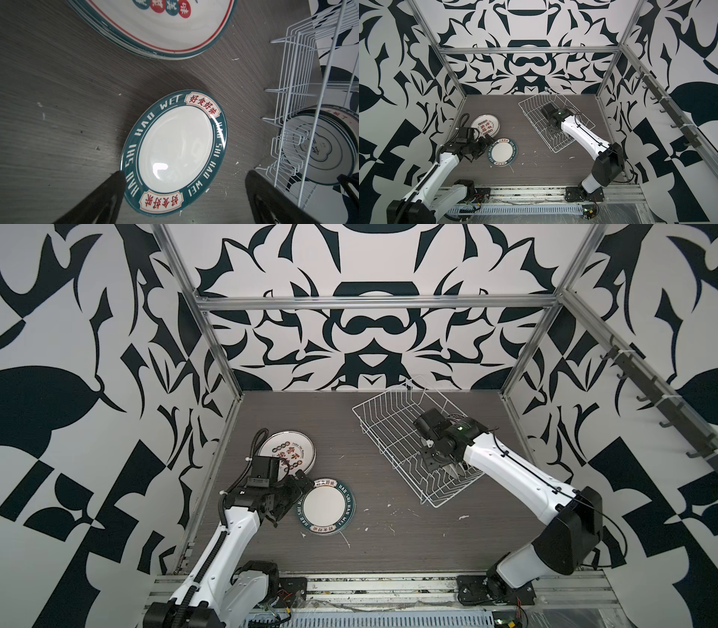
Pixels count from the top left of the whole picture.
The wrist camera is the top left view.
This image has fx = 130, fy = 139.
Input: From the tips of the fingers, how far is it to the green-rimmed plate located at (175, 147)?
[A] 8.8 cm [B] 50.5 cm [C] 28.2 cm [D] 15.8 cm
Output: A
